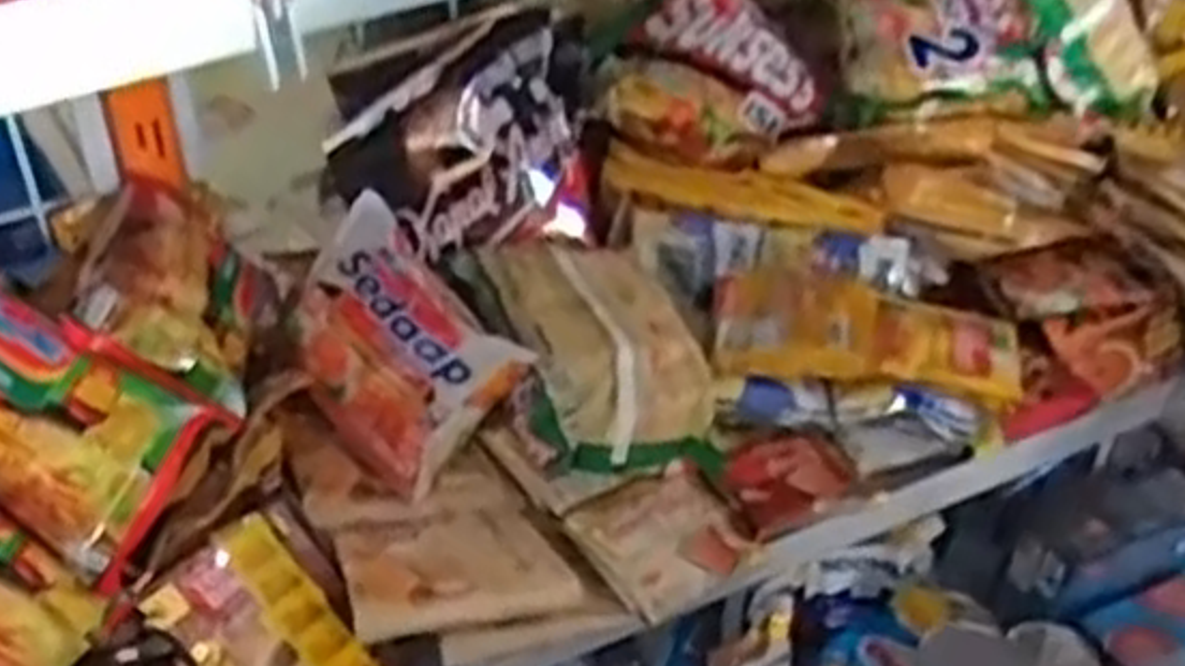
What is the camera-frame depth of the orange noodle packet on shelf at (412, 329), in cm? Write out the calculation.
Edges: (312, 268), (472, 436)
Physical span across the line of sight: about 12.7 cm
Span in pixels = sqrt((472 - 312)^2 + (436 - 268)^2) = 232 px
Focal length: about 1380 px
Distance from the camera = focal length * physical span / span in pixels = 1380 * 12.7 / 232 = 75.5 cm
